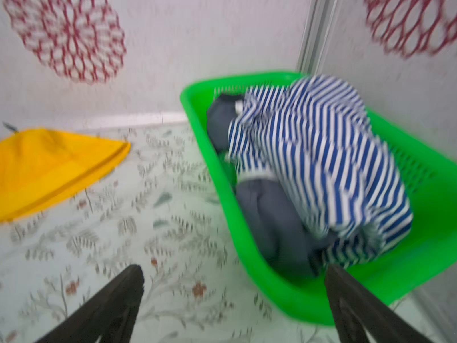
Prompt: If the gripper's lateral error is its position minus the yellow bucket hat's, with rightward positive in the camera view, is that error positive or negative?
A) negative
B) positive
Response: B

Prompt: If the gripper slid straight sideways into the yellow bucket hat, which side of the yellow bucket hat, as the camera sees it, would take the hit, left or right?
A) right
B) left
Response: A

